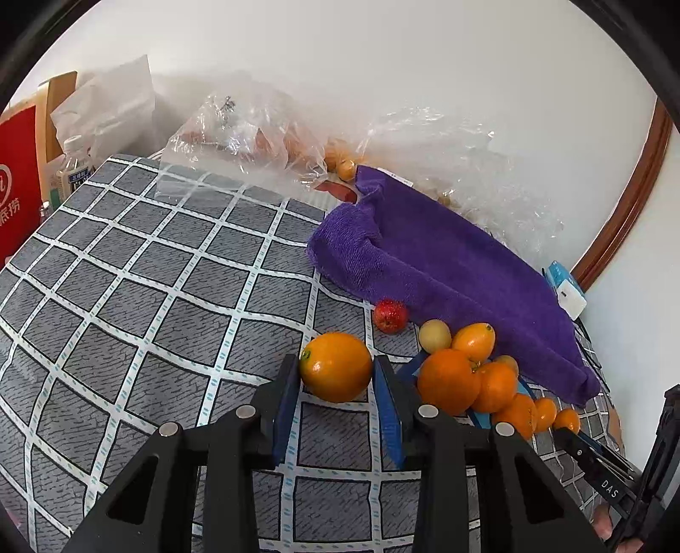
> In the OpenGL convention, where the camera looks down the negative z axis, which object has a z value nearer to zero, the yellow-green fruit at pixel <435, 334> or the orange at pixel <336, 365>?
the orange
> Assuming they are the same real size, which would fill more of this camera's frame, the orange at pixel <336, 365> or the red strawberry at pixel <390, 315>?
the orange
